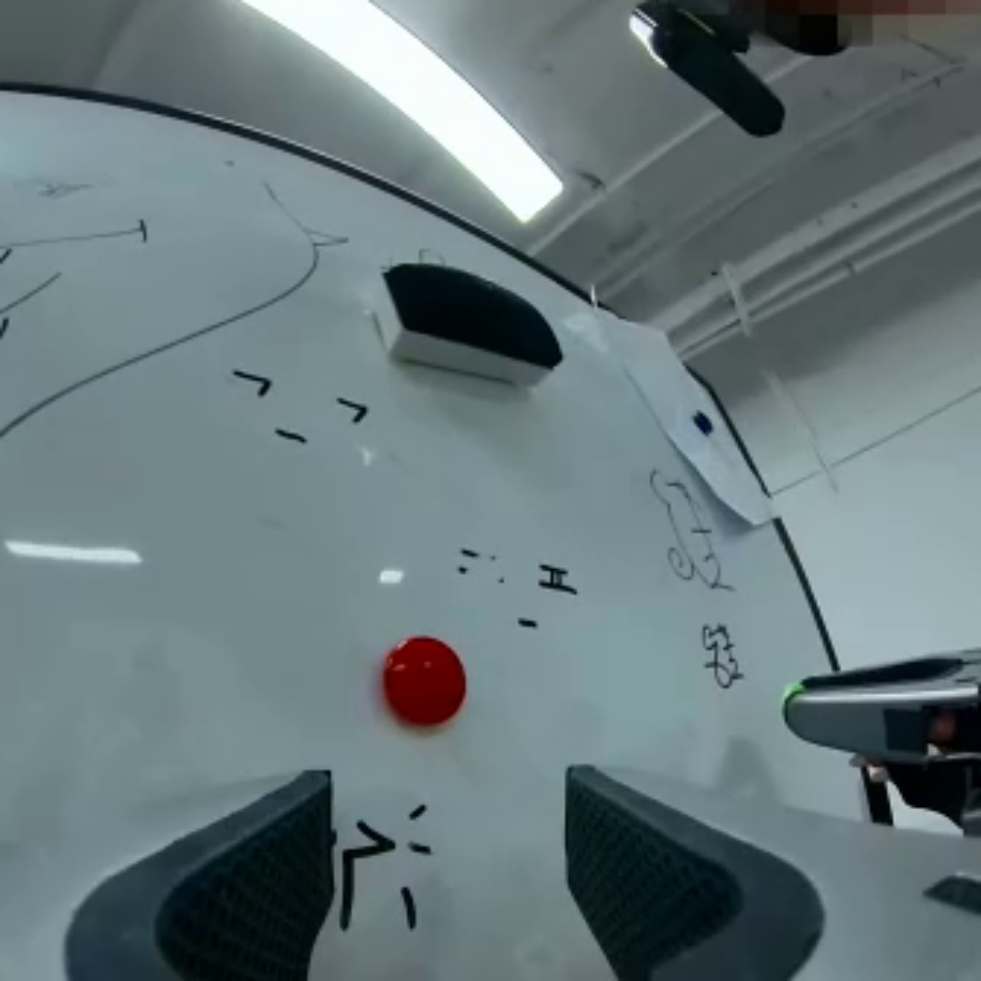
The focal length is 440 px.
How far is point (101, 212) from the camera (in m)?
0.168
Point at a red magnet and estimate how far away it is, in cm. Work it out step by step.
Pixel: (426, 686)
Edge pixels: (424, 639), (424, 724)
Apparent size = 724 − 639 = 85 px
Physical size ≈ 2.8 cm
Distance from the camera = focal length × physical size ÷ apparent size = 440 × 2.8 ÷ 85 = 14.5 cm
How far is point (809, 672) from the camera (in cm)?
33.8
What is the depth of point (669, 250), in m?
1.778
